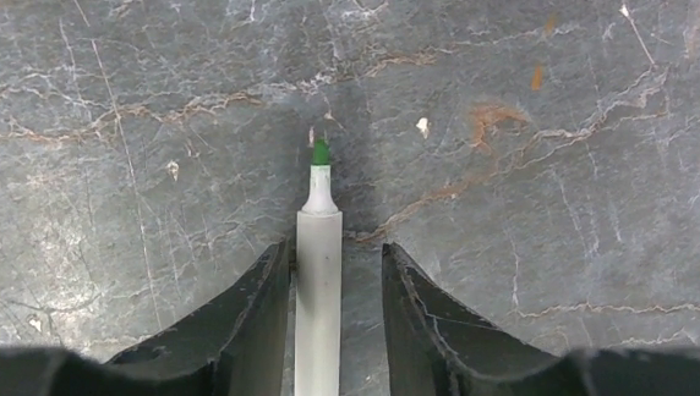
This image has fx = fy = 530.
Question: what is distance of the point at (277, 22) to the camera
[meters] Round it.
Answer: 0.15

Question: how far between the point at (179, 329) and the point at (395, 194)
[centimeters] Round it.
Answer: 9

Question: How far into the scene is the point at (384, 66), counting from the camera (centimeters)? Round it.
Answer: 15

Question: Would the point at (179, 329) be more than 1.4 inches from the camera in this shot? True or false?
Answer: true

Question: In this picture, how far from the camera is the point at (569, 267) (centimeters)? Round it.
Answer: 17

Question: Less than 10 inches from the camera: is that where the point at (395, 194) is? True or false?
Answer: true

